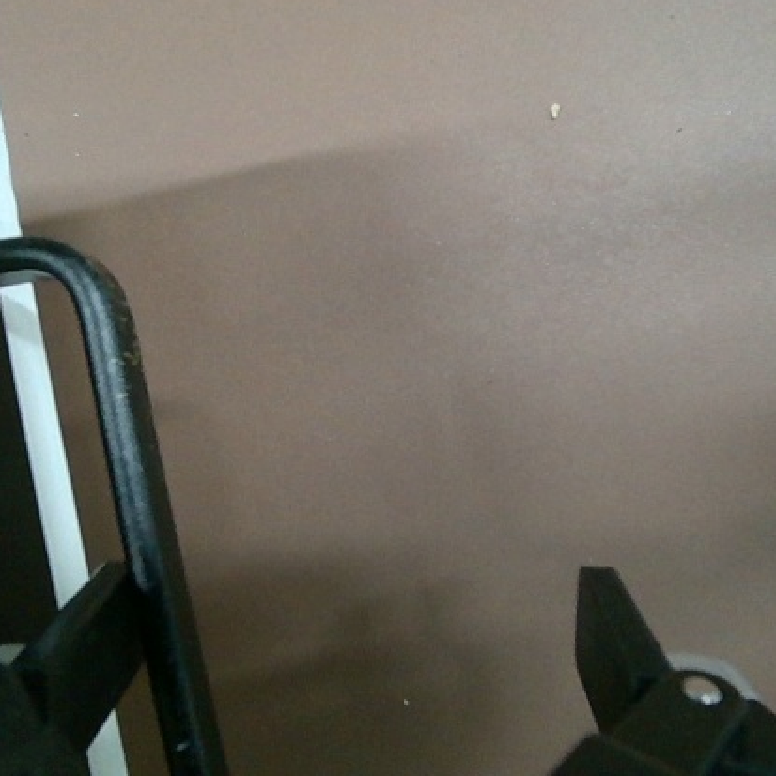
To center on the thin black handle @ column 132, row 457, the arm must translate left.
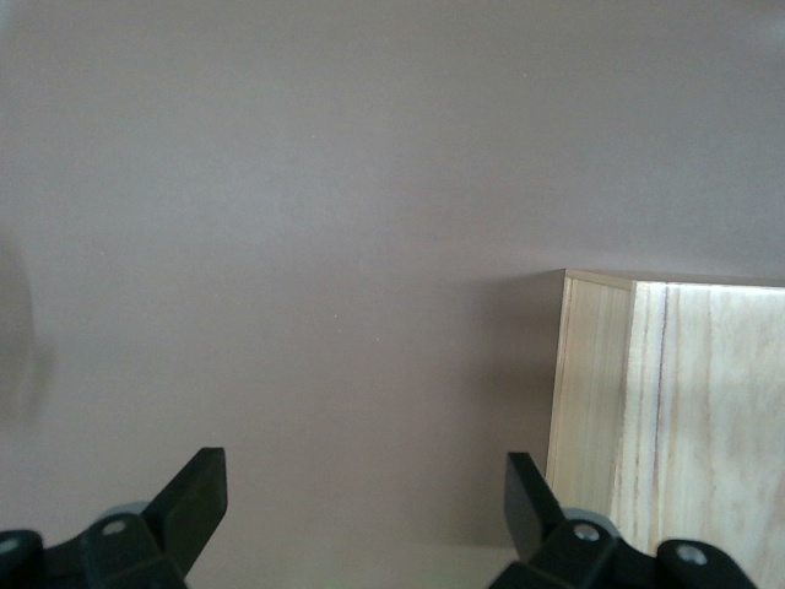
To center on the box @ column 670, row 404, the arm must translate right.
